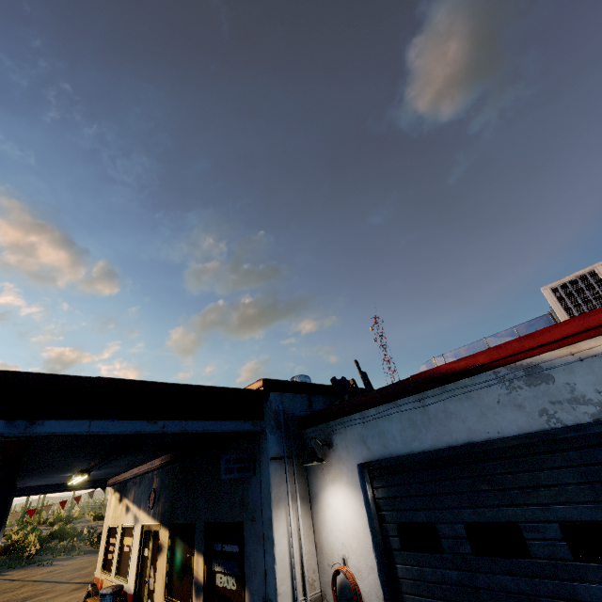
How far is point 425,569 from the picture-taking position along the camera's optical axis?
4203 millimetres

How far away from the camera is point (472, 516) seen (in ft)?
12.9

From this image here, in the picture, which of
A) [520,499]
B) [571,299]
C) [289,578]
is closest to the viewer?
[520,499]

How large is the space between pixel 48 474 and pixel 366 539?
418 inches

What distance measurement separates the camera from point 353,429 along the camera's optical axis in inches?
217

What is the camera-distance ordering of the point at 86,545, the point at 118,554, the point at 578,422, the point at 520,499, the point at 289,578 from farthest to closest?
the point at 86,545
the point at 118,554
the point at 289,578
the point at 520,499
the point at 578,422

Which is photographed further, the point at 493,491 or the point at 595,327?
the point at 493,491

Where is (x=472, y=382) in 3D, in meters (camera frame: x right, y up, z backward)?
(2.37, -1.12, -4.16)

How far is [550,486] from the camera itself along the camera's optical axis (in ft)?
11.3

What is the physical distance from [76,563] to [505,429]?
3095 cm

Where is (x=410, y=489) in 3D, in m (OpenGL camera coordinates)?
(1.68, -2.90, -4.62)

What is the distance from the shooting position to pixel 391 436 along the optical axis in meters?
4.89

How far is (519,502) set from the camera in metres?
3.61

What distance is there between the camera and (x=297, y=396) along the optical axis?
693 centimetres

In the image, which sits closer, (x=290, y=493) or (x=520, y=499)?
(x=520, y=499)

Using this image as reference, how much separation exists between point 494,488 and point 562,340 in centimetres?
204

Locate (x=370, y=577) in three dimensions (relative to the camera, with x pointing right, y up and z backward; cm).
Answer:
(106, -423, -461)

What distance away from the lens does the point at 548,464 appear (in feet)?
11.4

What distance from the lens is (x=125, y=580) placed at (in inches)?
392

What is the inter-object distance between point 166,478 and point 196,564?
310cm

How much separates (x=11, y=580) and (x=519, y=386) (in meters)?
29.8

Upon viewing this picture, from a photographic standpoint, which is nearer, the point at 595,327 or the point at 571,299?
the point at 595,327

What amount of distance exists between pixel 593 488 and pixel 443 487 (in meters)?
1.67
